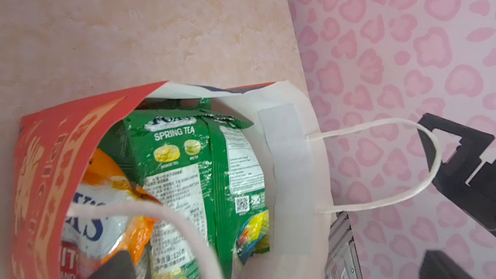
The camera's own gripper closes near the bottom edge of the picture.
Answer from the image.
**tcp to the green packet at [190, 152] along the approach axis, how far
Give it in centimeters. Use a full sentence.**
The forward offset of the green packet at [190, 152] from the gripper's fingertips along the gripper's pointing direction is 12.5 centimeters.

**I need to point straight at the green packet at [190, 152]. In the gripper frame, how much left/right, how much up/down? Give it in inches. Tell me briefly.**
You'd move 2.5 inches to the left and 2.0 inches down.

